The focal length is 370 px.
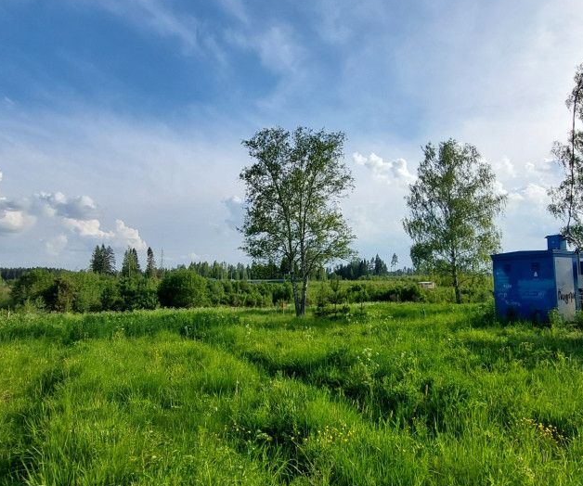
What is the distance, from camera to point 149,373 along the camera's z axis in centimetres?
715

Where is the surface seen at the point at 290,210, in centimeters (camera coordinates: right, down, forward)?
(-8, -221, 2543)

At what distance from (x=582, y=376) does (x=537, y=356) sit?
1.66 metres

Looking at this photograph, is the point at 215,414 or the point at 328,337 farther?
the point at 328,337

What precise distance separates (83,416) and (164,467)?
6.63 feet

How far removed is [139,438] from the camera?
4140mm

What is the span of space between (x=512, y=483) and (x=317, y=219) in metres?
22.8

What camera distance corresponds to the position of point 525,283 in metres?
14.4

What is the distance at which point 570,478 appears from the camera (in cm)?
323

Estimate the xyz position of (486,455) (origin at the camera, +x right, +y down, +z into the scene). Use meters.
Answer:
(1.92, 2.09, 3.57)

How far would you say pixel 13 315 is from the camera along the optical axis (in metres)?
22.3

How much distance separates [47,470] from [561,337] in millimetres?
12268

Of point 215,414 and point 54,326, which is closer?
point 215,414

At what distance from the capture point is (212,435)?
4.41 meters

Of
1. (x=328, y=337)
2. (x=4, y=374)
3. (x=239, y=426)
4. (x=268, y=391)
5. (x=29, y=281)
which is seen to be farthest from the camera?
(x=29, y=281)

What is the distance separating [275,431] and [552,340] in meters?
8.67

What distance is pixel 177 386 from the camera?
6525 mm

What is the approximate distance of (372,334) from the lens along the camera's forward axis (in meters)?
11.4

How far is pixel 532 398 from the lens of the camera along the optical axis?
527cm

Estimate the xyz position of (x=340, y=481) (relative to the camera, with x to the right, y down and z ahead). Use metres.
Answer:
(0.46, 2.27, 3.45)

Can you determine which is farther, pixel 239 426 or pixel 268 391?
pixel 268 391

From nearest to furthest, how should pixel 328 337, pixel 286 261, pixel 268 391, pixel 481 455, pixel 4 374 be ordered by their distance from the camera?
pixel 481 455
pixel 268 391
pixel 4 374
pixel 328 337
pixel 286 261

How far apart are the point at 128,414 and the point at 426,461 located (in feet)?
12.7
